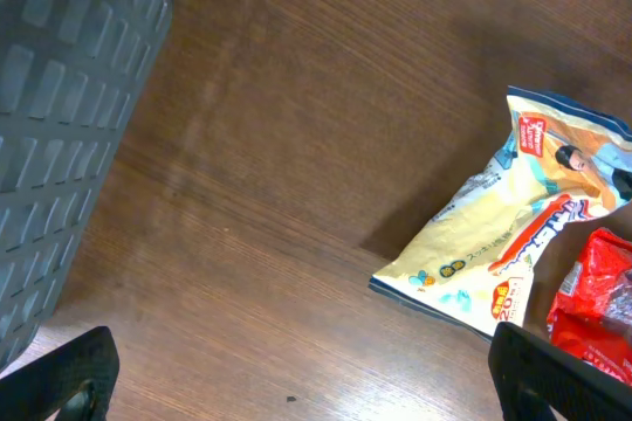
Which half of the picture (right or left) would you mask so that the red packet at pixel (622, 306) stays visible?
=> Left.
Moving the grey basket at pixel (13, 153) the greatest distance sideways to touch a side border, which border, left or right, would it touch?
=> Right.
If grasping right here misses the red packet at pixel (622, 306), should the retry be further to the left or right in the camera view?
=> Right.
